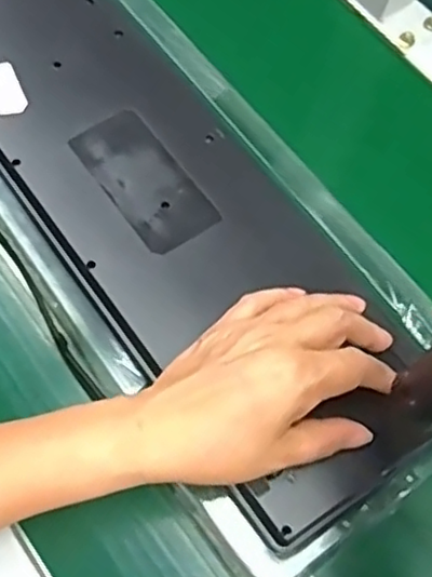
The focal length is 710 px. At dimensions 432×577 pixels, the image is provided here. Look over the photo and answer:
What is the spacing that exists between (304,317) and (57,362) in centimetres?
16.2

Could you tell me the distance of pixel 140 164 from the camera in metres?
0.45

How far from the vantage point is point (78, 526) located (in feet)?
1.27

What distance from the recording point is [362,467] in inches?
15.02

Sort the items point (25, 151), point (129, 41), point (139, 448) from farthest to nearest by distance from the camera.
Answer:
point (129, 41)
point (25, 151)
point (139, 448)

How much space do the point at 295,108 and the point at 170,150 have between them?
0.33 meters

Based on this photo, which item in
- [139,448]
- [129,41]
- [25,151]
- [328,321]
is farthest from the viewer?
[129,41]

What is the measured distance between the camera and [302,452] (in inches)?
13.99

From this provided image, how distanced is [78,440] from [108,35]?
296mm

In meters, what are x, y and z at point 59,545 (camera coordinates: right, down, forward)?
(-0.088, 0.144, 0.384)

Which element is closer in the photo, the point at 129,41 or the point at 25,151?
the point at 25,151

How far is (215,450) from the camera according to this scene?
0.33 metres

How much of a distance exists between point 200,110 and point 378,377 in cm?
20.9

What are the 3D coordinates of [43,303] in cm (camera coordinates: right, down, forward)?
(-10.9, 0.9, 43.4)

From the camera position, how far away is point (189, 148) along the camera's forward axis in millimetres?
457

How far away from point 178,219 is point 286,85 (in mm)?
389

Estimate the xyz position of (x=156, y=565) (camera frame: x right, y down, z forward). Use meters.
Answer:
(-0.034, 0.153, 0.384)

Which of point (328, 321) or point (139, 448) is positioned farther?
point (328, 321)

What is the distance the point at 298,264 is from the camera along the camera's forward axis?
0.44m

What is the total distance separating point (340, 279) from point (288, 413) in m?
0.12

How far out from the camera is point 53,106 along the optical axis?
0.46 m

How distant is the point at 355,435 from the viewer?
14.77 inches

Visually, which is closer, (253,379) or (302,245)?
(253,379)
